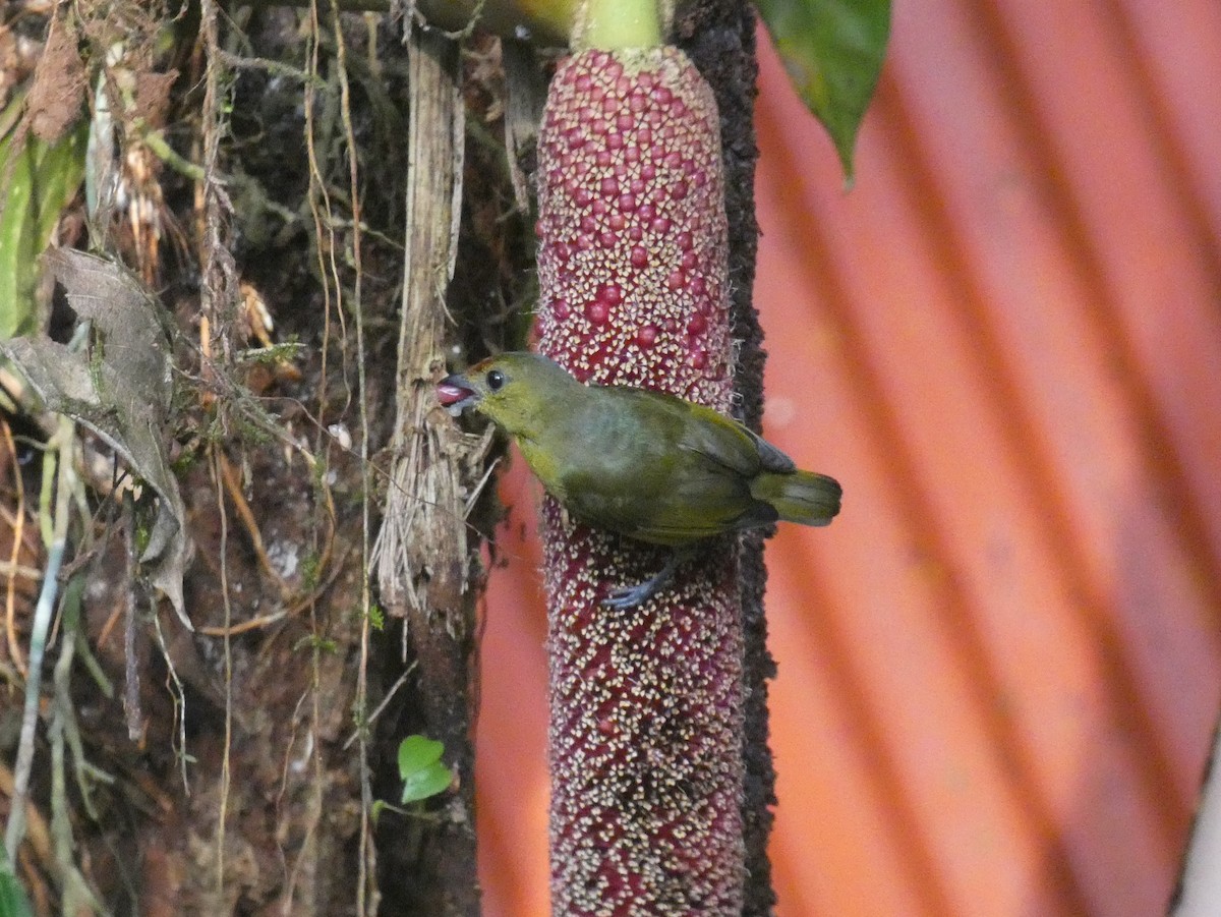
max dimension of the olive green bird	100 millimetres
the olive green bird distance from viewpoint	440 millimetres
